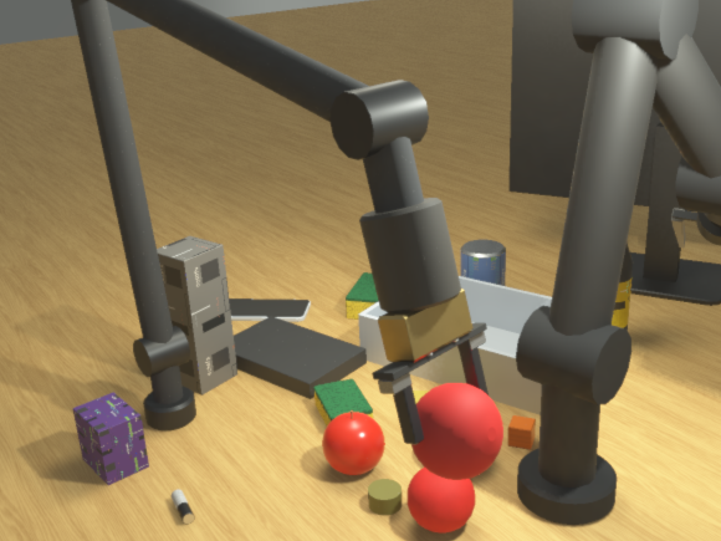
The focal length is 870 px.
Input: Looking at this photo, what's the depth of the battery at pixel [183, 506]?
Output: Its depth is about 98.7 cm.
Input: Pick the nearer of the box at pixel [200, 310] and the point at [88, 44].
Output: Closer: the point at [88, 44]
Input: Estimate depth: the point at [521, 251].
Output: Looks like 168.9 cm.
Input: Distance from camera to the point at [90, 448]: does it exceed 76 cm?
Output: yep
Input: Which is closer to where the photo was taken from, the sponge at pixel [339, 399] or the point at [376, 484]?
Output: It looks like the point at [376, 484] is nearer.
Input: Give me the depth of the point at [240, 137].
Output: Close to 264.7 cm.
